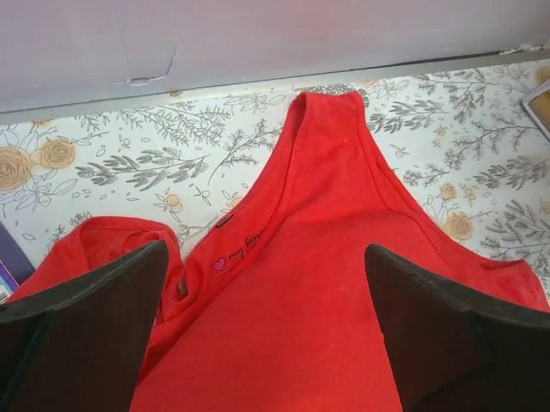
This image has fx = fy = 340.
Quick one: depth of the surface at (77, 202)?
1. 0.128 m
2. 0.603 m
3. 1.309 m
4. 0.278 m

4. 0.278 m

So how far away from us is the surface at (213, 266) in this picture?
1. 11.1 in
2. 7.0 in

1. 11.1 in

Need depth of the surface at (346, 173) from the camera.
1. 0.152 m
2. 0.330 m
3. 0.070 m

2. 0.330 m

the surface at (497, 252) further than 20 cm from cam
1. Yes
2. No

1. Yes

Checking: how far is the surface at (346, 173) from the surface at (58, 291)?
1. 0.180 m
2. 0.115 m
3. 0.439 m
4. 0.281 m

4. 0.281 m

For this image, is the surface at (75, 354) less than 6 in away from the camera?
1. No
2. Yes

2. Yes

